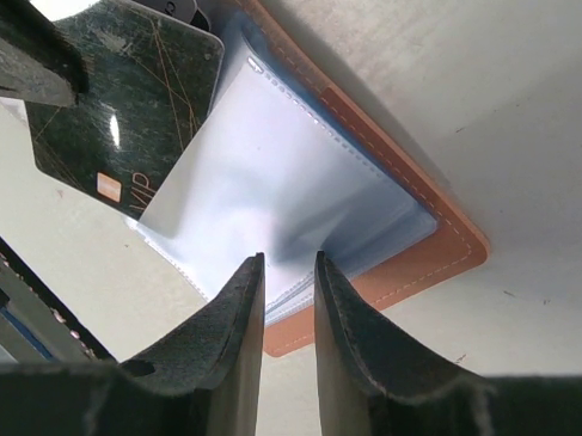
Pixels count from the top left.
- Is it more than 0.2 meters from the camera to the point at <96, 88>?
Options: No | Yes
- No
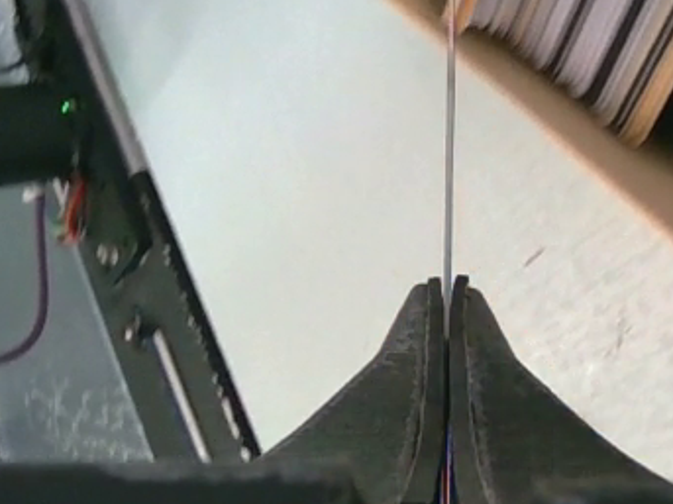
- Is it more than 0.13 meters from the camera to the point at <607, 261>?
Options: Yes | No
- Yes
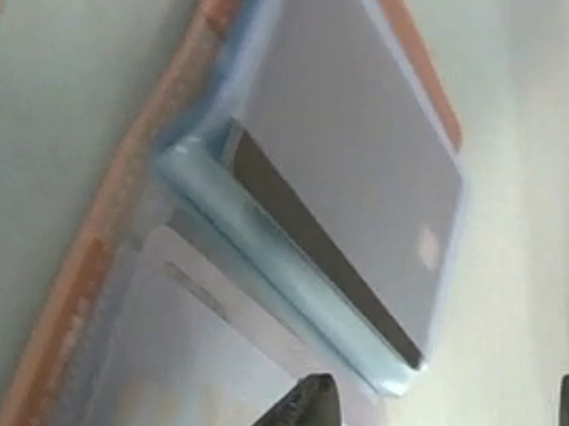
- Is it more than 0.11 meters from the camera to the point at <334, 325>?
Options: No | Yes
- Yes
